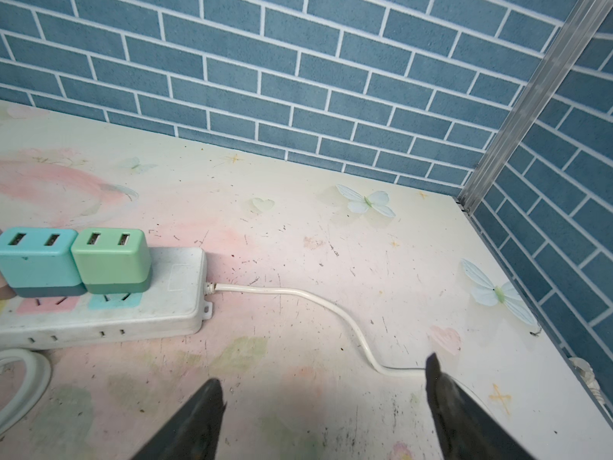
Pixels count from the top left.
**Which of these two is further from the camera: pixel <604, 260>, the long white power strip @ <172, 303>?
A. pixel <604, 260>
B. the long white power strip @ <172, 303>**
A. pixel <604, 260>

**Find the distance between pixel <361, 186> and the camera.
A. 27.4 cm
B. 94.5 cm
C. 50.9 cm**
C. 50.9 cm

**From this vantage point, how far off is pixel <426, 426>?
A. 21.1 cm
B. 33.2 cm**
A. 21.1 cm

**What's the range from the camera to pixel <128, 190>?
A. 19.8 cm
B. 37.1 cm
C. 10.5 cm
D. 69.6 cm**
B. 37.1 cm

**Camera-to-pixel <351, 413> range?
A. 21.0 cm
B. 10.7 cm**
A. 21.0 cm

